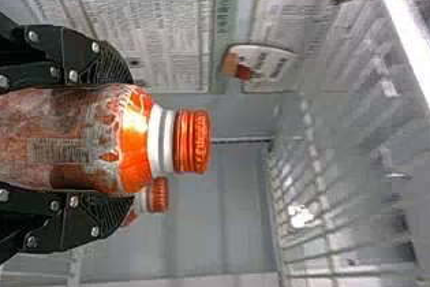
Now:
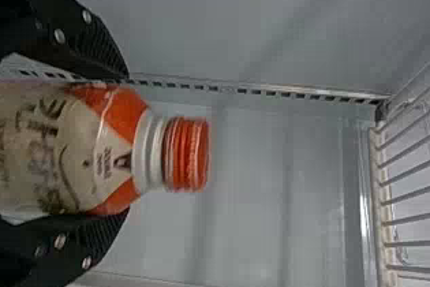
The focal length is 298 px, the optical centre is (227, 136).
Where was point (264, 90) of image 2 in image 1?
hidden
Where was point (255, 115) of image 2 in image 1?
hidden
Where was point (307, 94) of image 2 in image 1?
[226, 141]
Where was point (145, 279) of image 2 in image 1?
[137, 274]
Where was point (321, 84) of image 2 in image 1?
[232, 134]
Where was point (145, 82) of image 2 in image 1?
hidden
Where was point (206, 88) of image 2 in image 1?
hidden
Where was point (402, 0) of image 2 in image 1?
[256, 98]
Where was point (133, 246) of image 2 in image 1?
[126, 254]
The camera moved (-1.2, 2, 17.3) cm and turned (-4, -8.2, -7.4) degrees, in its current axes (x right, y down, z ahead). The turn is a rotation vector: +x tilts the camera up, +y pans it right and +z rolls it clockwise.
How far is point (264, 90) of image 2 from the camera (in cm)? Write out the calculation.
Match in image 1: hidden, so can't triangulate
Estimated depth ≈ 29.1 cm
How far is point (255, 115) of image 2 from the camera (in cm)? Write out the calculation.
Match in image 1: hidden, so can't triangulate
Estimated depth ≈ 32.4 cm
